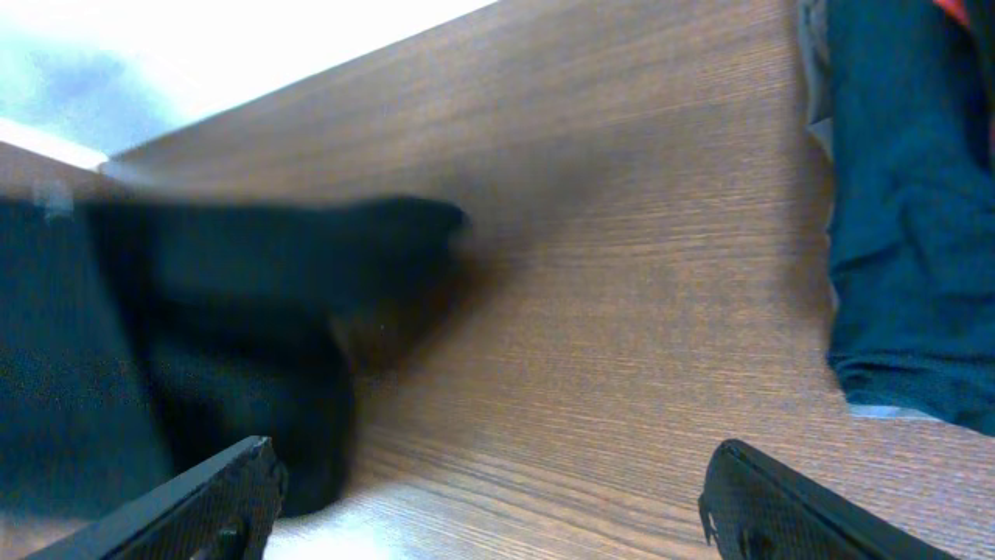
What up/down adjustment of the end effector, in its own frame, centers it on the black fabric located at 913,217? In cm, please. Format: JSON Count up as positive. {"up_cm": 0.8}
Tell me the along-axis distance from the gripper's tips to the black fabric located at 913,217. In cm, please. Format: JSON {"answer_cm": 12.9}
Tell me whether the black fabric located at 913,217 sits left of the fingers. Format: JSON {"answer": false}
